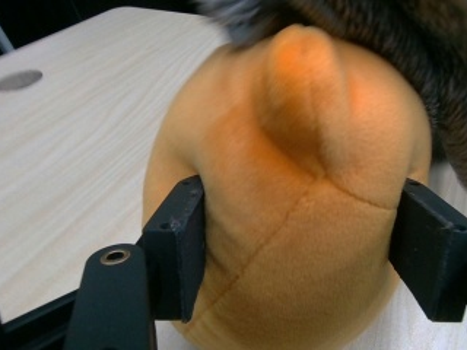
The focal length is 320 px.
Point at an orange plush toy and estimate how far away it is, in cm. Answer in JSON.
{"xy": [299, 136], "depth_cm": 7.3}
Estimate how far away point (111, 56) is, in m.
0.398
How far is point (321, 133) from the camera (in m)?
0.072
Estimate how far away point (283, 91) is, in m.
0.074
